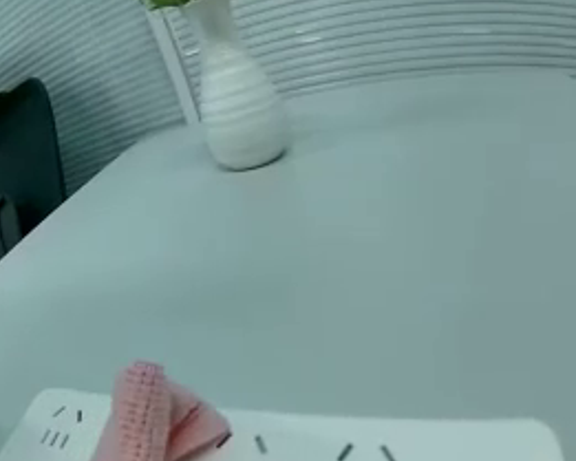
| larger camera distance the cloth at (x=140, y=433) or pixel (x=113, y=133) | pixel (x=113, y=133) |
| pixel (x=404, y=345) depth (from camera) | 18 cm |
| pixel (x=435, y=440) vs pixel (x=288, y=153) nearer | pixel (x=435, y=440) |
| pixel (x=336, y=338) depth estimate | 18 cm |
